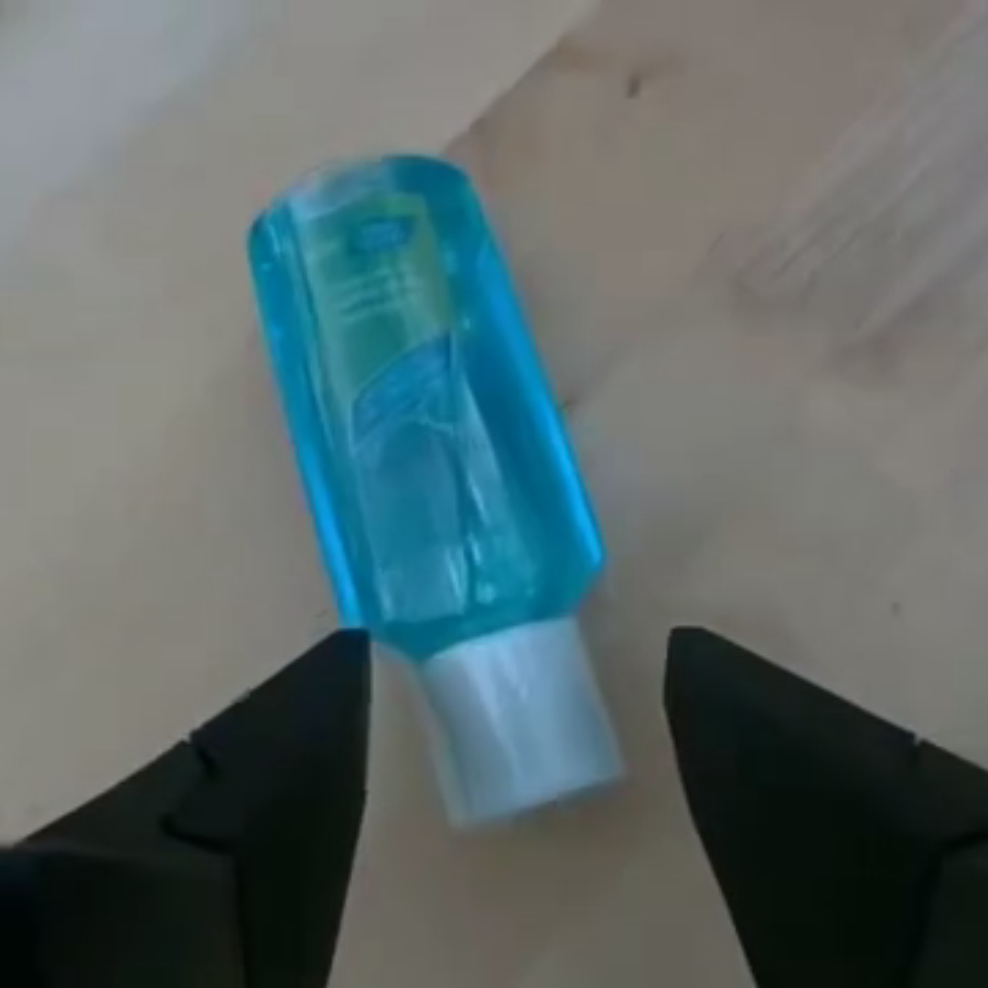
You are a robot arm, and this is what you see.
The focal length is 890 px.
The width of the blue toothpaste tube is 34 mm.
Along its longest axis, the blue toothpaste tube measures 86 mm.
